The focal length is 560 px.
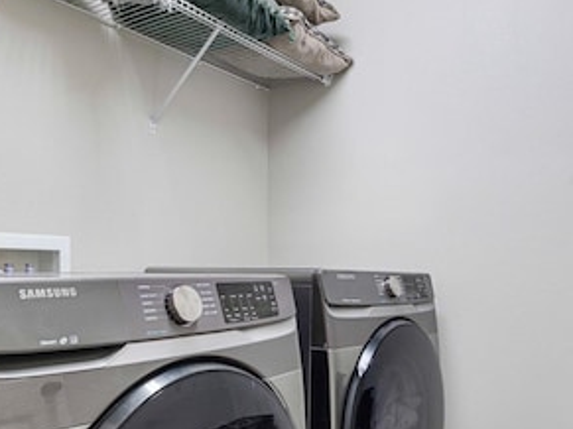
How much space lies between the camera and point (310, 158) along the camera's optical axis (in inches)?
88.8

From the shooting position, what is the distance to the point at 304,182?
7.42 ft

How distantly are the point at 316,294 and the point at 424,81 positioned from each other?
1.05 meters

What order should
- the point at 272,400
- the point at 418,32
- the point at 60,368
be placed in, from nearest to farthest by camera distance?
the point at 60,368 < the point at 272,400 < the point at 418,32

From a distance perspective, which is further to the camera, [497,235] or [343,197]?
[343,197]

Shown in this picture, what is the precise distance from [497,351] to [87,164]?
138 centimetres

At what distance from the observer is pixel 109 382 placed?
2.41ft

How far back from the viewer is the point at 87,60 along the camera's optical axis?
5.52 ft

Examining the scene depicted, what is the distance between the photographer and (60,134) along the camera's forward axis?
5.20 ft

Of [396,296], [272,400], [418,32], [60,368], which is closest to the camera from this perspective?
[60,368]

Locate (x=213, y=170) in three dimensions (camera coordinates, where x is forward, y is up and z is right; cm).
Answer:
(208, 15, -25)

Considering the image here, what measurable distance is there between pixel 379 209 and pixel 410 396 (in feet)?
2.48

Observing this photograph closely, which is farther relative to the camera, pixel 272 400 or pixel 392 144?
pixel 392 144

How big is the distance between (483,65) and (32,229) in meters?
1.47

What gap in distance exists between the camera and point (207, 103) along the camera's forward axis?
2085 mm

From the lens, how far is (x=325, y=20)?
6.75 ft

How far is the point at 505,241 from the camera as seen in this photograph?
5.87ft

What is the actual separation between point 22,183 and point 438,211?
127 centimetres

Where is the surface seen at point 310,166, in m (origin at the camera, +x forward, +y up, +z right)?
(2.25, 0.18, 0.10)

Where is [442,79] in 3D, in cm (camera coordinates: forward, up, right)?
(198, 46, 54)

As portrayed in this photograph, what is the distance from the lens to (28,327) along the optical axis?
673 mm

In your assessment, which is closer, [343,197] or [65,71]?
[65,71]

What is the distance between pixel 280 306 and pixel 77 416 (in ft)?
1.50
